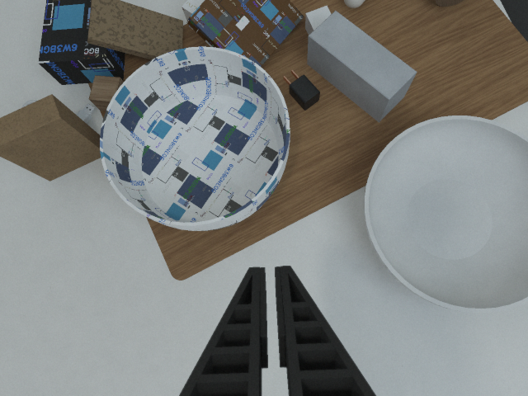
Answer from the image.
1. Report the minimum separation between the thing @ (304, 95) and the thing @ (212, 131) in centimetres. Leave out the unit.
3.6
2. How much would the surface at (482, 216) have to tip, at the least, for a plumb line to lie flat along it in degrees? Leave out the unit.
90
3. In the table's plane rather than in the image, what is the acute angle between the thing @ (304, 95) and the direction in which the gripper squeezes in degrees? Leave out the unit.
55
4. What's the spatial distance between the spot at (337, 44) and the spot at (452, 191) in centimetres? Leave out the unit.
21.4
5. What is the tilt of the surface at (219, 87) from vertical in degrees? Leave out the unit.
17
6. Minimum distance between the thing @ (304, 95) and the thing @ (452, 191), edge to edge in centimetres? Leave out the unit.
10.9
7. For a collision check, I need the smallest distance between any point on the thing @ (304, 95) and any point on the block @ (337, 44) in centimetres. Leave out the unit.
2.2
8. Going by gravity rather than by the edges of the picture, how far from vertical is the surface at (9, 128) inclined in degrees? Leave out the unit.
90
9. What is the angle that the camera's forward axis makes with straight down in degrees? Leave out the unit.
15
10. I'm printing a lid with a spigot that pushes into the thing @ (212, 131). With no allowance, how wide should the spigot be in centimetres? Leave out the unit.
19.3
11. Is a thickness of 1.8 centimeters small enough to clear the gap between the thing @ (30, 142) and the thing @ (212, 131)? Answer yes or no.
Yes.
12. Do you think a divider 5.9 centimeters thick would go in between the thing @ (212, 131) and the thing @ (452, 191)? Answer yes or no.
Yes.
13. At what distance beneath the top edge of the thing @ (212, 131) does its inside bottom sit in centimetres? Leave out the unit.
7.9
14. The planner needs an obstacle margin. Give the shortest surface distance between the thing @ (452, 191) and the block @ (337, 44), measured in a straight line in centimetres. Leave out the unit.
3.7
